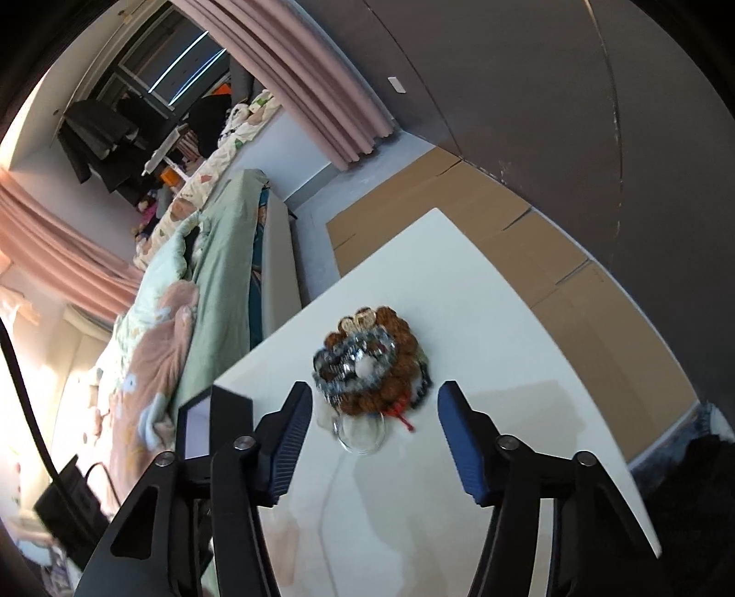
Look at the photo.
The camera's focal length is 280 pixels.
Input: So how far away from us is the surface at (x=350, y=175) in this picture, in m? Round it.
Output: about 1.47 meters
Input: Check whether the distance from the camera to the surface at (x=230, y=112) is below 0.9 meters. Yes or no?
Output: no
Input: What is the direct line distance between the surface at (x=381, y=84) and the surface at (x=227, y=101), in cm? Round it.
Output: about 120 centimeters
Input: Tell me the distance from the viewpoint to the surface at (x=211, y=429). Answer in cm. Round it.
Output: about 24 centimeters
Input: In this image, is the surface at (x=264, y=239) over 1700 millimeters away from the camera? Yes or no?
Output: no
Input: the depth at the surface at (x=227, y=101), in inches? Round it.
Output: about 55 inches
